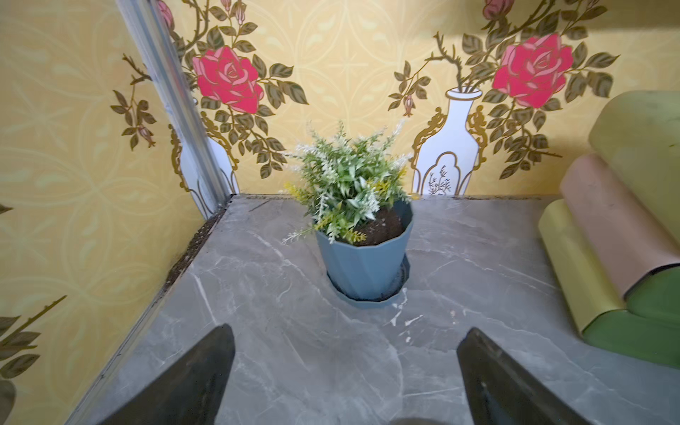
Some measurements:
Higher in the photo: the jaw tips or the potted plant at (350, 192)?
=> The potted plant at (350, 192).
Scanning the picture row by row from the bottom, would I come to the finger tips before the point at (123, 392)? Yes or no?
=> No.
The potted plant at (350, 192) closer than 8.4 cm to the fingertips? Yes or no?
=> No.
